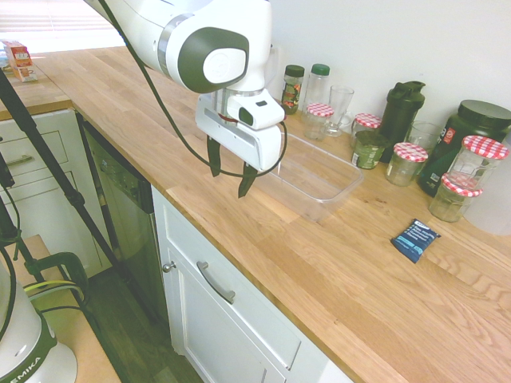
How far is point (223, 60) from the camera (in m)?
0.405
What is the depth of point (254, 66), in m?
0.470
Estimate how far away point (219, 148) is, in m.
0.634
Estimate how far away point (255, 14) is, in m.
0.426
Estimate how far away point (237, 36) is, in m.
0.409
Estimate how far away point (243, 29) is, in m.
0.423
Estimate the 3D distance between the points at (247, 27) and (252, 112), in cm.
11.6
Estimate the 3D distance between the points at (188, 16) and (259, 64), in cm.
12.2
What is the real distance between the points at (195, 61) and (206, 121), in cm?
21.6
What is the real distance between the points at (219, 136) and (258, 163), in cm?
10.4
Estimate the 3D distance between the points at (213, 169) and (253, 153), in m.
0.151
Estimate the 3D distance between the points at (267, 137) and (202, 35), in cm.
18.1
